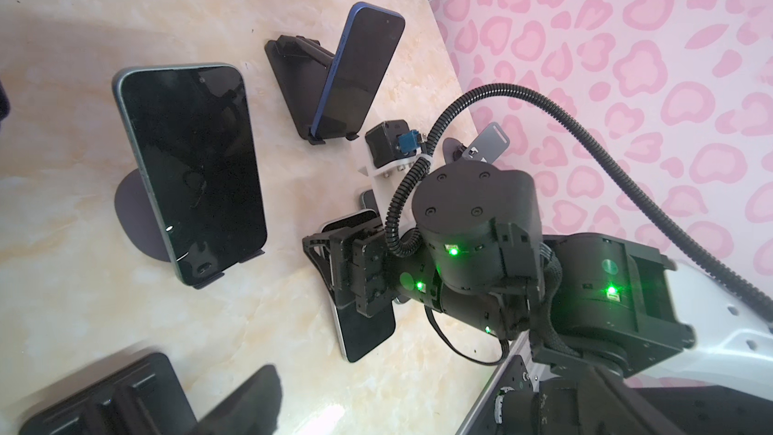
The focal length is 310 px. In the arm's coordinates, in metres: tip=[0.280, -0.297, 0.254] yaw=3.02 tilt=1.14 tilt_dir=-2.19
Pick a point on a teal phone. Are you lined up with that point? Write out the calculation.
Teal phone: pixel (189, 169)
Spot straight below the gripper: (200, 378)
Offset right in the image ~ -0.059 m
Offset up in the image ~ 0.118 m
Image right, in the arm's axes = (cos(yaw), sin(yaw)) = (cos(3.02), sin(3.02)) = (-0.993, 0.121)
Image up, in the arm's axes = (-sin(yaw), cos(yaw)) = (-0.121, -0.993)
Move = offset right * image right + offset up * image up = -0.059 * (-0.993, 0.121) + 0.118 * (-0.121, -0.993) = (0.044, -0.124) m
Target = tip + move = (0.280, -0.297) + (0.044, -0.124) = (0.324, -0.421) m
Distance to move = sqrt(0.044**2 + (-0.124)**2) = 0.132 m
Lined up (within 0.02 m)? 0.132 >= 0.02, so no
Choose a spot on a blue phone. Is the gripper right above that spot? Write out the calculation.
Blue phone: pixel (358, 73)
Spot straight below the gripper: (200, 378)
Offset right in the image ~ 0.044 m
Offset up in the image ~ 0.267 m
Image right, in the arm's axes = (cos(yaw), sin(yaw)) = (cos(3.02), sin(3.02)) = (-0.993, 0.121)
Image up, in the arm's axes = (-sin(yaw), cos(yaw)) = (-0.121, -0.993)
Move = offset right * image right + offset up * image up = 0.044 * (-0.993, 0.121) + 0.267 * (-0.121, -0.993) = (-0.076, -0.260) m
Target = tip + move = (0.280, -0.297) + (-0.076, -0.260) = (0.204, -0.557) m
Distance to move = sqrt((-0.076)**2 + (-0.260)**2) = 0.271 m
Lined up (within 0.02 m)? 0.271 >= 0.02, so no
